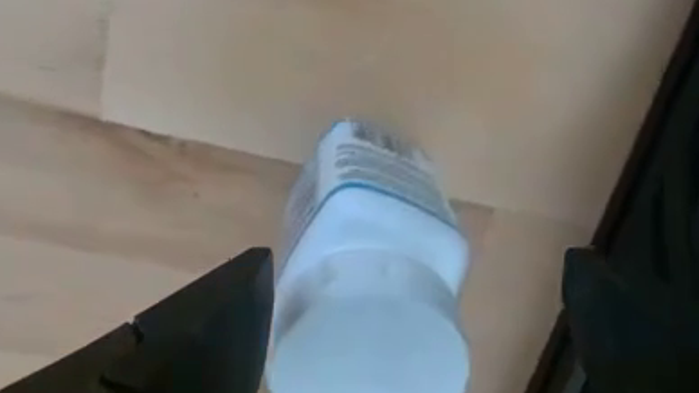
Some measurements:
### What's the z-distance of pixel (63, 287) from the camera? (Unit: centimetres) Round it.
20 cm.

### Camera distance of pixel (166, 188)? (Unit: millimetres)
186 mm.

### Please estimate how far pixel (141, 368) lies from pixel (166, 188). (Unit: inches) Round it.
5 in.

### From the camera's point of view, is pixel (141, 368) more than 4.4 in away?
Nope.

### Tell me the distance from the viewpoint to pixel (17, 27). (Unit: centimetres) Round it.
16 cm.

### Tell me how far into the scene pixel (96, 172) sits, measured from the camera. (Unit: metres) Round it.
0.18 m.

